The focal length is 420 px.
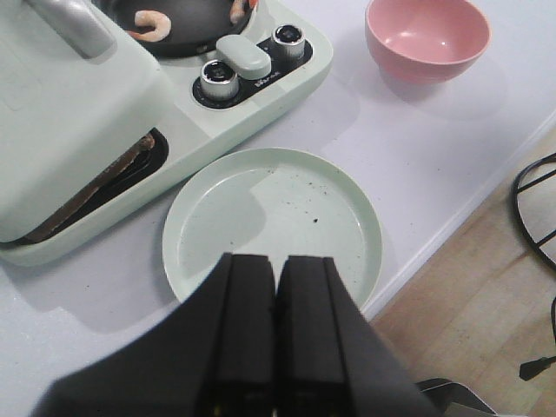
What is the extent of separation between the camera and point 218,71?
14.78 inches

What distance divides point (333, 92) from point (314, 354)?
43.2 centimetres

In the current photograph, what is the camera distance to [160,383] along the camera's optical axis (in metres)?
0.07

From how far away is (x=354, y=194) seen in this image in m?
0.39

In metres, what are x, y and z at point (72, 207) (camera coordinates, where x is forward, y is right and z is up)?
(0.306, -0.147, -0.013)

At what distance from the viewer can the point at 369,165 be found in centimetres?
42.8

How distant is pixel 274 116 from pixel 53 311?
25.1cm

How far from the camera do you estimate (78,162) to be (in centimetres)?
28.2

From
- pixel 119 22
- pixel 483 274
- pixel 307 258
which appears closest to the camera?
pixel 307 258

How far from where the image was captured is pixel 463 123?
1.524ft

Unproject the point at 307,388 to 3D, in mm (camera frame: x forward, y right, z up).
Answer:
(70, 5, -32)

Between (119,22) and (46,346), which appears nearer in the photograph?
(46,346)

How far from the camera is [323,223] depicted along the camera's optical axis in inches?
15.12

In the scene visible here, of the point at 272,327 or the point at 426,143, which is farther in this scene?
the point at 426,143

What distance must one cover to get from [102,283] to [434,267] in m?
1.06

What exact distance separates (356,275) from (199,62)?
246 mm

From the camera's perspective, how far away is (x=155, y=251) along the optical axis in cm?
36.6

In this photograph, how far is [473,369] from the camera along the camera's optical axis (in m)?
1.06

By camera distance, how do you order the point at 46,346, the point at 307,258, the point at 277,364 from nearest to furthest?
1. the point at 277,364
2. the point at 307,258
3. the point at 46,346

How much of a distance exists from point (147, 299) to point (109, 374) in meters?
0.30

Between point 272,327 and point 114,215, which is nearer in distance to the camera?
point 272,327

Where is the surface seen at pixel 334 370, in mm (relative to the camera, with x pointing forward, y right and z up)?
(72, 9, -31)

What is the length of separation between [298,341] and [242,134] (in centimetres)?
32.7
